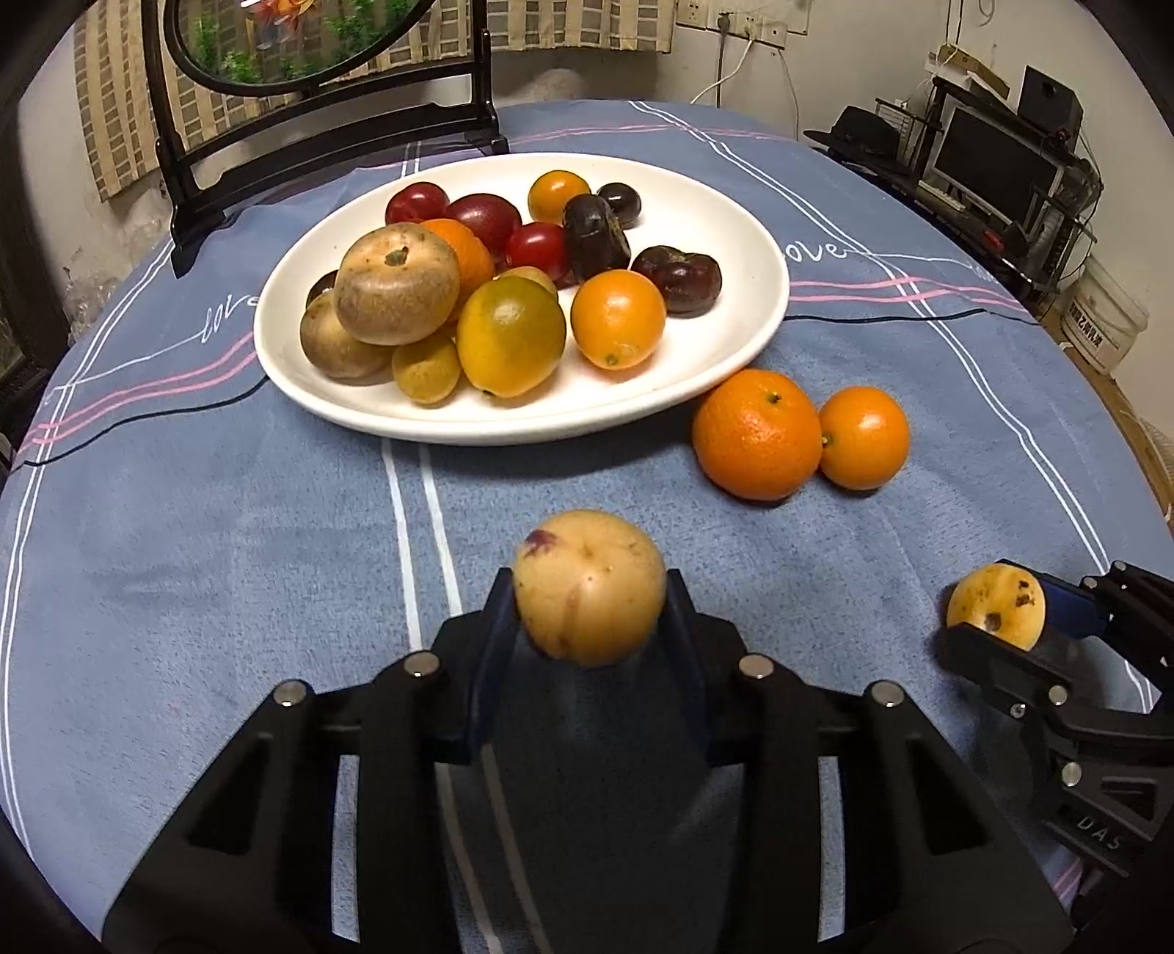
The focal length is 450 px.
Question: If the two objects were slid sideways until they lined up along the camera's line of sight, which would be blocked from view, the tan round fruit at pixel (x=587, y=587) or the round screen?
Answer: The round screen.

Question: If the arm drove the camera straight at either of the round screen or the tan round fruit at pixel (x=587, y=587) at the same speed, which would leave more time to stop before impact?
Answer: The round screen.

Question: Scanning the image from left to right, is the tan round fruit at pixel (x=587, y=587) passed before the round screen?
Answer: No.

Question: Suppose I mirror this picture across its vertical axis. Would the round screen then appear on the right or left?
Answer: Right.

